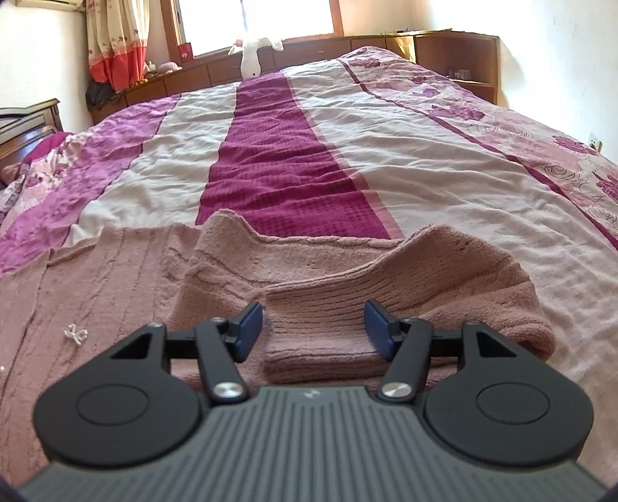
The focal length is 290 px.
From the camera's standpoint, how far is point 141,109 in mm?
1036

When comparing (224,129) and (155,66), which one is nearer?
(224,129)

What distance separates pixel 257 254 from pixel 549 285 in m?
0.222

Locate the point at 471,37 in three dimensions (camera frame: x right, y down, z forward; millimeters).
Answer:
(1024, -1296, 1299)

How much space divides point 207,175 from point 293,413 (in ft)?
1.348

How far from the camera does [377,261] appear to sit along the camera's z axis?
16.1cm

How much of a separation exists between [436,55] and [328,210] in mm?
2037

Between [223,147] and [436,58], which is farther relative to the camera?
[436,58]

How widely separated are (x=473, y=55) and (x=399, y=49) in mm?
587

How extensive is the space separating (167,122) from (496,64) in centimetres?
190.9

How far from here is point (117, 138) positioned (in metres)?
0.834

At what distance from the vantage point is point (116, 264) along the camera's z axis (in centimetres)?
25.0

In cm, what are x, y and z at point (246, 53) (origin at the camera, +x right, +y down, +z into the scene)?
(-48.9, -136.3, 176.1)

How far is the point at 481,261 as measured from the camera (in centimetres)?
14.2

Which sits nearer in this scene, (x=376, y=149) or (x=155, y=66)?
(x=376, y=149)

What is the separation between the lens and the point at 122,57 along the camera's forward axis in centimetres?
164.2

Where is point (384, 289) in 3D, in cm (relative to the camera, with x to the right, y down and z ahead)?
(3.9, 2.8, 15.5)

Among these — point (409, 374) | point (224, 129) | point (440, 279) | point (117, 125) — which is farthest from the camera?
point (117, 125)

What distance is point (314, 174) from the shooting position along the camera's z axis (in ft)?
1.096

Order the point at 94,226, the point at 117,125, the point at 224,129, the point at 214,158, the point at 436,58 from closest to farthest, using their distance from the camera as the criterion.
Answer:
1. the point at 94,226
2. the point at 214,158
3. the point at 224,129
4. the point at 117,125
5. the point at 436,58

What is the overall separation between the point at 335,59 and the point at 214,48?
73.83 inches

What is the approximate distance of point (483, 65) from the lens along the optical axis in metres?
1.425

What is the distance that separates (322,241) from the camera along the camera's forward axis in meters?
0.217
